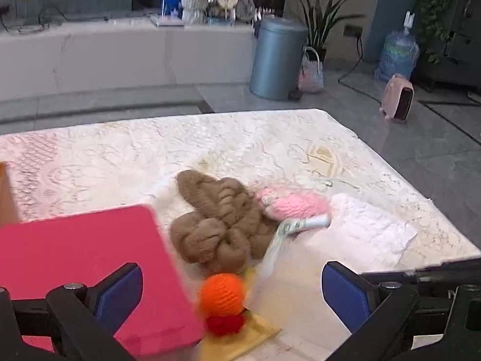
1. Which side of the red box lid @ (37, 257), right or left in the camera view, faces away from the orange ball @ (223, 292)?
Left.
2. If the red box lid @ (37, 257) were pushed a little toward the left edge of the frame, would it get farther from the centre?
Yes.
